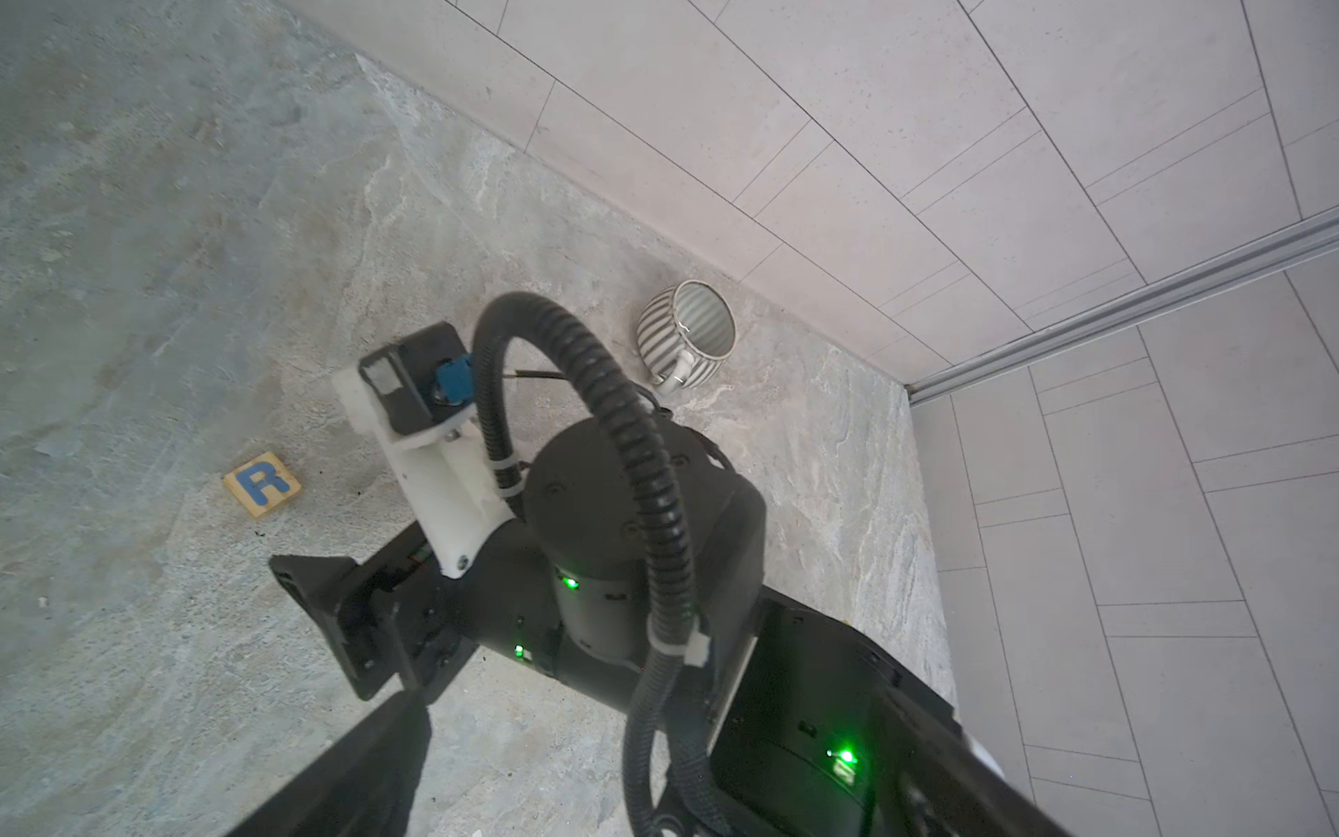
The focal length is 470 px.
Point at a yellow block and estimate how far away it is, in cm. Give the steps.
Pixel: (262, 483)
Endpoints: (248, 461), (276, 506)
Apparent span = sqrt((276 - 248)^2 + (506 - 461)^2) = 53 px
True span: about 3.1 cm
Distance from the camera = focal length * true span / apparent span = 470 * 3.1 / 53 = 27.5 cm
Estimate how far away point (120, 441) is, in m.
0.28
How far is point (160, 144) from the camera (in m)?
0.33
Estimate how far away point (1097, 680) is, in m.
0.63
